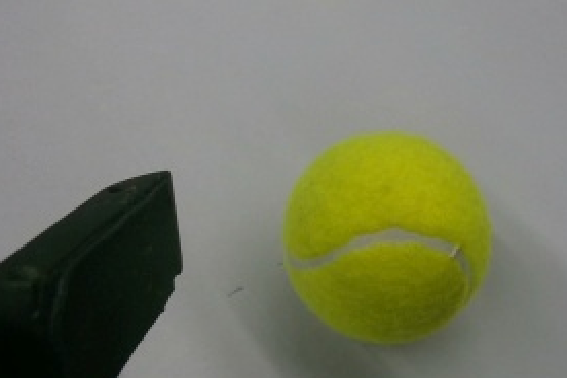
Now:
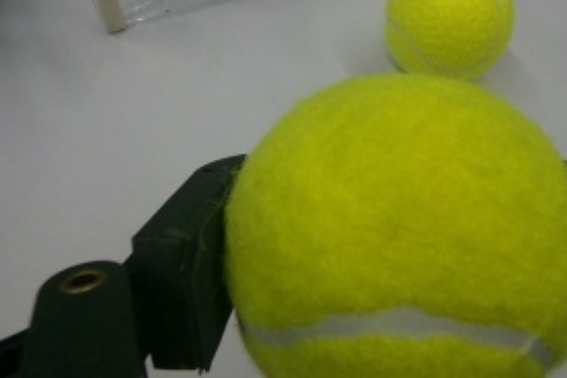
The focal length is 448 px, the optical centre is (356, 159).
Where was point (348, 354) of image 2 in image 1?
moved
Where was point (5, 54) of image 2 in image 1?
out of view
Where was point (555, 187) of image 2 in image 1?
moved
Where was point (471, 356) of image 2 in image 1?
moved
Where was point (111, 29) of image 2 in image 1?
out of view
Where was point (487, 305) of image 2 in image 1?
moved
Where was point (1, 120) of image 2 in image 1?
out of view
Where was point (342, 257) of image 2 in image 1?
moved
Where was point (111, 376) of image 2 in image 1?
on the gripper
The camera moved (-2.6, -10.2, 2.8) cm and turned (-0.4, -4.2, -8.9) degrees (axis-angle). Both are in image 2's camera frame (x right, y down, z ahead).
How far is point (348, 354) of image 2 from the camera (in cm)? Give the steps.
In image 1: it moved, so can't triangulate
Depth ≈ 6.1 cm
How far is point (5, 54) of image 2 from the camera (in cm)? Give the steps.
In image 1: out of view, so can't triangulate
Depth ≈ 24.0 cm
